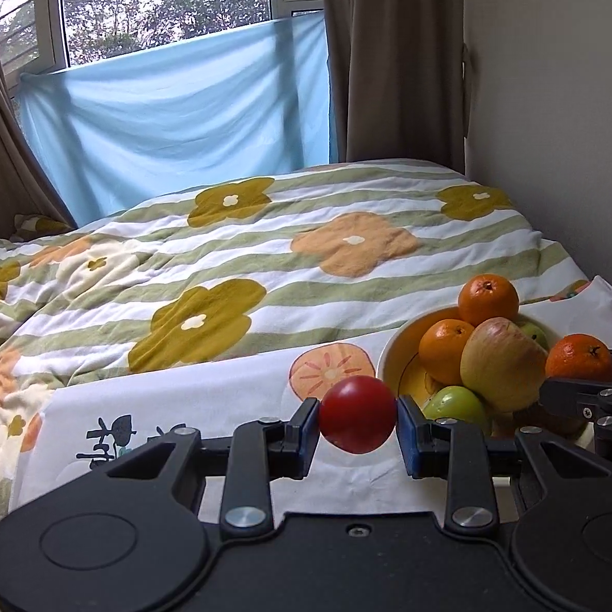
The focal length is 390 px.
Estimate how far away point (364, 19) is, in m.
1.033
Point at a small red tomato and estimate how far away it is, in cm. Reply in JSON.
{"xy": [358, 411], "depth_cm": 13.8}
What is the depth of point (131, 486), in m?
0.064
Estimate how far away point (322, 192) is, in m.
1.093
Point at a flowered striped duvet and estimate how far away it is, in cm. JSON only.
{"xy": [344, 250], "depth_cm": 86.9}
